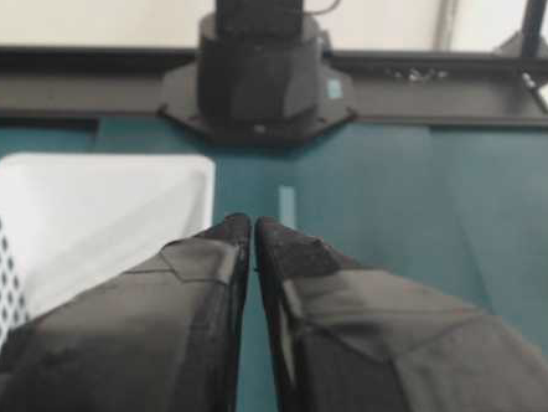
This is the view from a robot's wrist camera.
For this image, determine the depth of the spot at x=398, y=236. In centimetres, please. I'd estimate 66.3 cm.
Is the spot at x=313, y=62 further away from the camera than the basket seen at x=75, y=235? Yes.
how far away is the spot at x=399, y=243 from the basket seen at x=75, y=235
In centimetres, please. roughly 26.5 cm
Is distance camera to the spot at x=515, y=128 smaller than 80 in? Yes.
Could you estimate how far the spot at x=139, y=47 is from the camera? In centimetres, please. About 95.0 cm from the camera.
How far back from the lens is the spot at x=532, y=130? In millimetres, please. About 827 mm.
